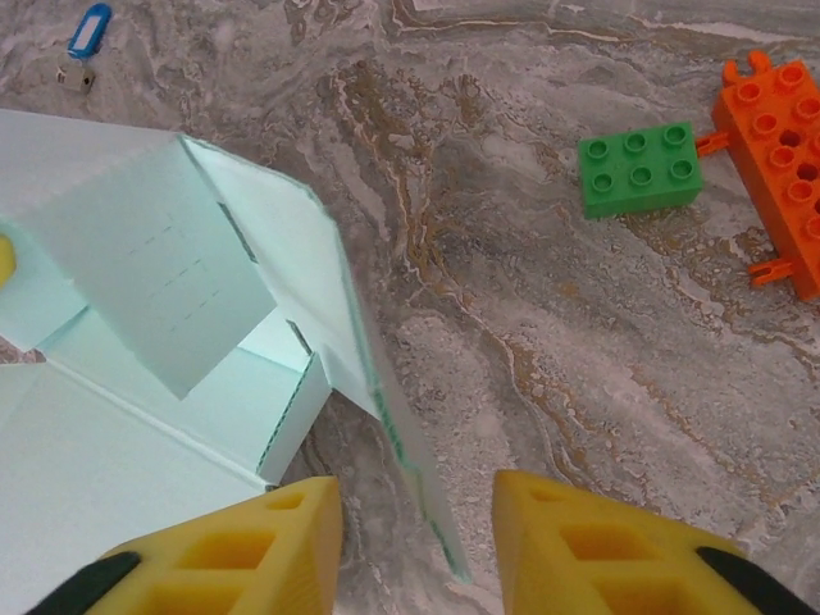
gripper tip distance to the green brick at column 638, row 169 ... 7.3 inches
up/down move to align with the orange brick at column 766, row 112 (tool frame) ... up: 2.3 inches
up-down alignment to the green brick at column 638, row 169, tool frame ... up: 1.3 inches
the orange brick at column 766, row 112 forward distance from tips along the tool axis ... 5.9 inches
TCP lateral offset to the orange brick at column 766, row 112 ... right: 5.8 inches
